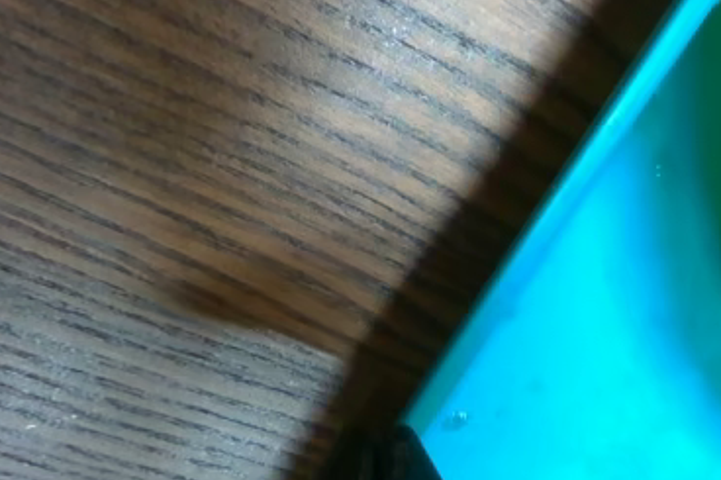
Looking down the gripper's axis, the fingertips are behind the tray at 608,424 by 0.020 metres.
Seen from the wrist camera, the tray at 608,424 is offset from the fingertips by 0.044 metres right.
